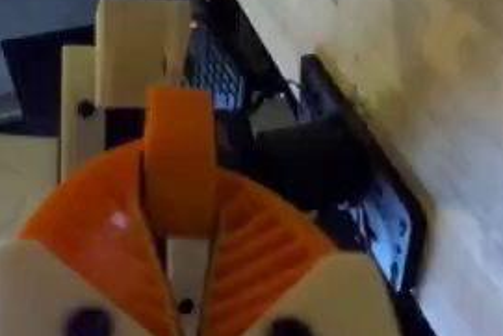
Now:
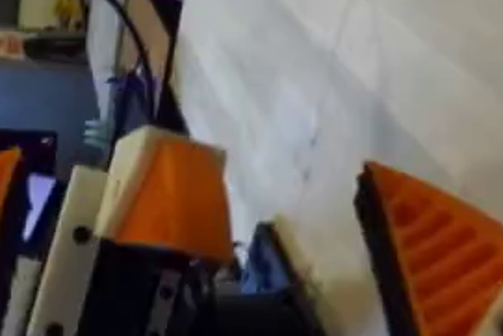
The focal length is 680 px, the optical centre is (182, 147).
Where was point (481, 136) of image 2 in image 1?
out of view
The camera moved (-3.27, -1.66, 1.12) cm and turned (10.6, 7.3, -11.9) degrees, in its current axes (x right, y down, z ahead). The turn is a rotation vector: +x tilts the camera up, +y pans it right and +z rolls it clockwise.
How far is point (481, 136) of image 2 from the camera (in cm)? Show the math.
Match in image 1: out of view, so can't triangulate
Depth by eye ≈ 30.9 cm
